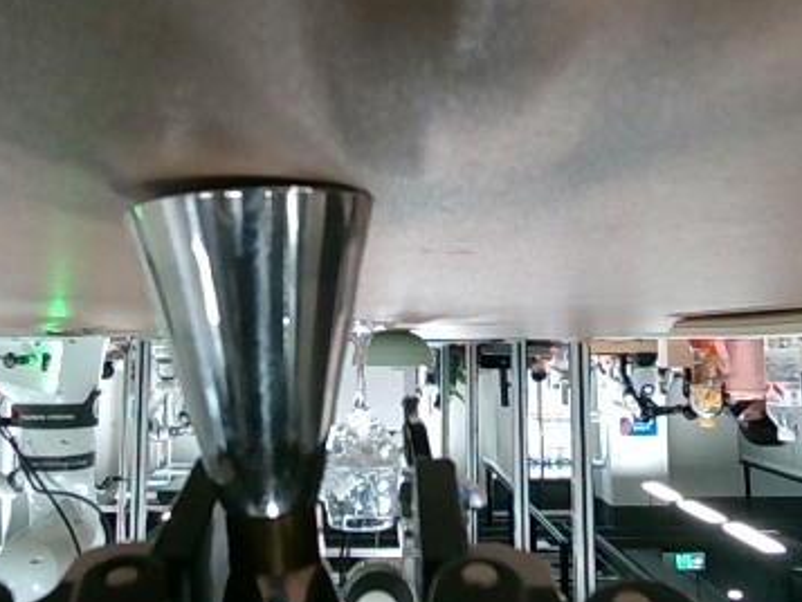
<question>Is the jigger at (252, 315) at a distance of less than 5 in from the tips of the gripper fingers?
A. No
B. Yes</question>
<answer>B. Yes</answer>
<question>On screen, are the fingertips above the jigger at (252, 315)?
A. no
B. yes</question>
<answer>A. no</answer>
